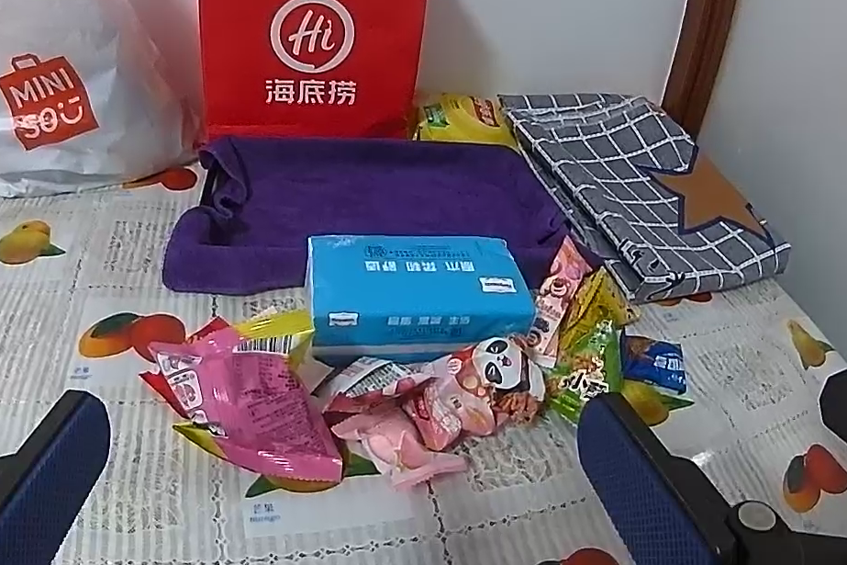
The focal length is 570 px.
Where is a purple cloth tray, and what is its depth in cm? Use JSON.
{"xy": [365, 195], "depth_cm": 57.8}
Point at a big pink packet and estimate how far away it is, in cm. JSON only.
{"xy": [255, 406], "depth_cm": 29.7}
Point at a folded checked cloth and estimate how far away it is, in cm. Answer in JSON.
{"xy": [640, 186], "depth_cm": 59.5}
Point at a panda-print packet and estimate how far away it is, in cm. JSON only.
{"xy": [484, 378], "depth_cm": 32.9}
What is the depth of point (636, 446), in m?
0.087
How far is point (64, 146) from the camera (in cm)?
51.9
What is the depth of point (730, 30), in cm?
64.6
